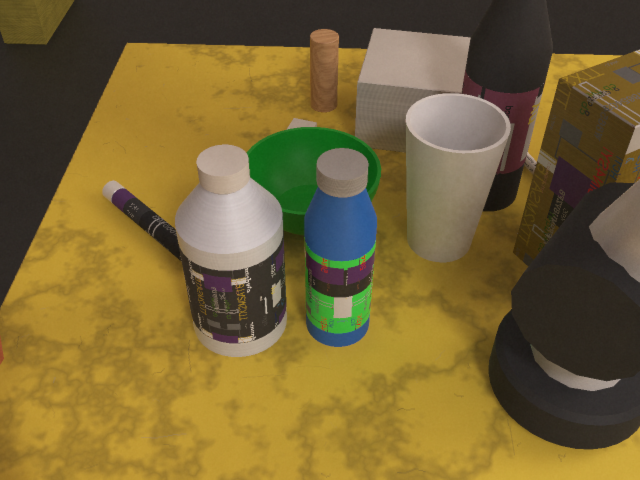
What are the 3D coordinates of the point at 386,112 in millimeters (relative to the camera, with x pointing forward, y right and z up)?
(637, 59, 112)

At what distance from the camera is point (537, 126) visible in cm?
69.4

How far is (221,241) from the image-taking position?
42.6 centimetres

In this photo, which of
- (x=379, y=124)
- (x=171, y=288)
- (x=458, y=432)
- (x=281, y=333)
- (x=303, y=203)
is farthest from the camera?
(x=379, y=124)

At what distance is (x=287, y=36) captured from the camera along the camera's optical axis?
91.77 inches

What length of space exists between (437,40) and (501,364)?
34.3 centimetres

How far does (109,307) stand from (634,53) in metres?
0.405

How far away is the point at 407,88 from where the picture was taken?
61.6 cm

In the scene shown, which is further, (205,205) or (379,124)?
(379,124)

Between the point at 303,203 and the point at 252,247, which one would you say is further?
the point at 303,203

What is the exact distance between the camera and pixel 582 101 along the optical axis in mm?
450

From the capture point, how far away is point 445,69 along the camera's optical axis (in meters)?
0.636

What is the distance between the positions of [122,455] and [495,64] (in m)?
0.362

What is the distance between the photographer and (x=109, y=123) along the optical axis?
69.5 cm

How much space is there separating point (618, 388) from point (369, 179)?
0.821 ft

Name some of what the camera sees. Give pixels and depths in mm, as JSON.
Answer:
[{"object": "cylinder", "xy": [324, 70], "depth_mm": 677}, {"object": "bottle", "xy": [339, 250], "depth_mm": 437}]

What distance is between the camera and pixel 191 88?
740 mm

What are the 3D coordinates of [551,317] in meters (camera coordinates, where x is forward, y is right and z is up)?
(0.396, 0.127, -0.042)
